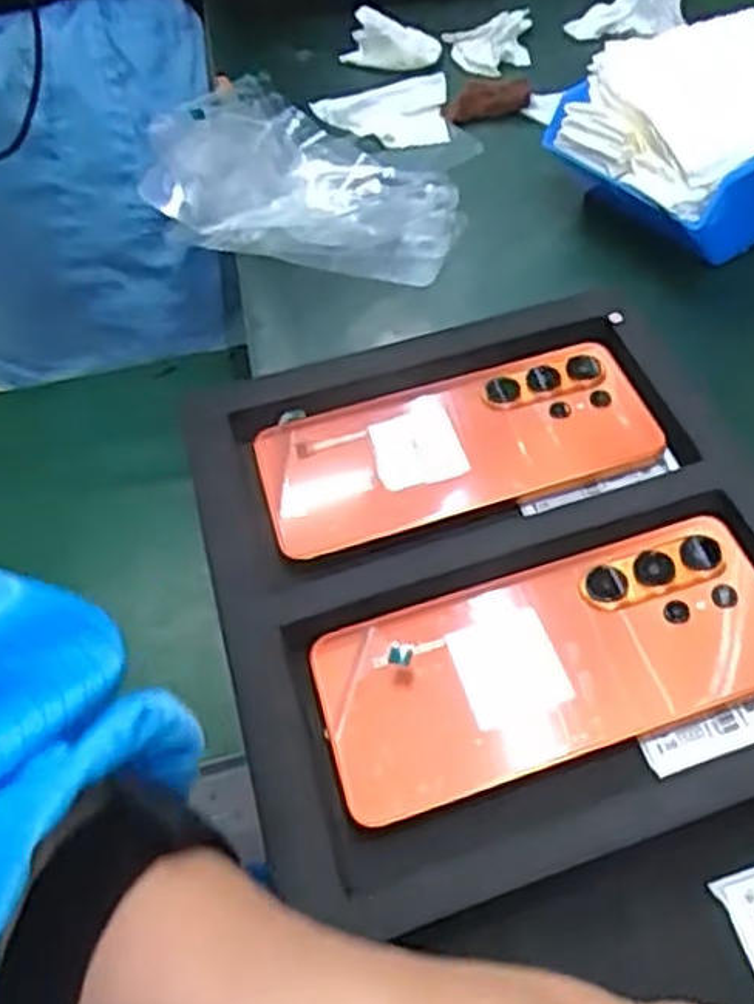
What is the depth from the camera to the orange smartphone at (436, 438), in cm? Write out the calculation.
Edges: (265, 499), (644, 398)
Real span across the view ≈ 17.2 cm
Span in the image = √((644 − 265)² + (499 − 398)²) = 392 px
Focal length ≈ 980 px
Depth = focal length × real span / span in the image = 980 × 17.2 / 392 = 43.0 cm
